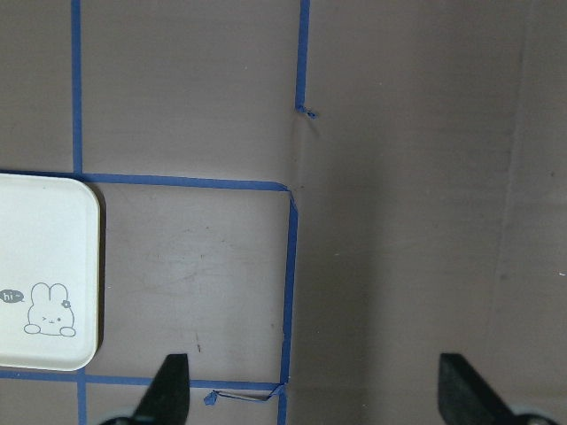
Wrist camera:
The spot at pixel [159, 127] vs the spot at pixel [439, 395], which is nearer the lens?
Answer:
The spot at pixel [439, 395].
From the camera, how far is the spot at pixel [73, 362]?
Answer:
48.0 cm.
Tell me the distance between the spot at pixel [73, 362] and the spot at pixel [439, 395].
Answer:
46.5 cm.
